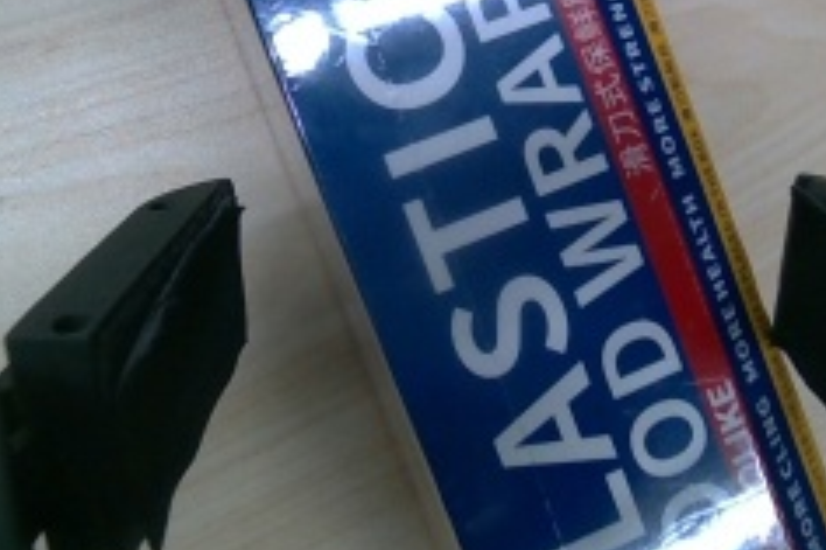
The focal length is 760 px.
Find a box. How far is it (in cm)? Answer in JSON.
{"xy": [519, 190], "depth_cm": 9.1}
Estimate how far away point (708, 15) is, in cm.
16.1
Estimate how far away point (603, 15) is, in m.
0.094
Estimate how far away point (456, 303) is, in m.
0.089
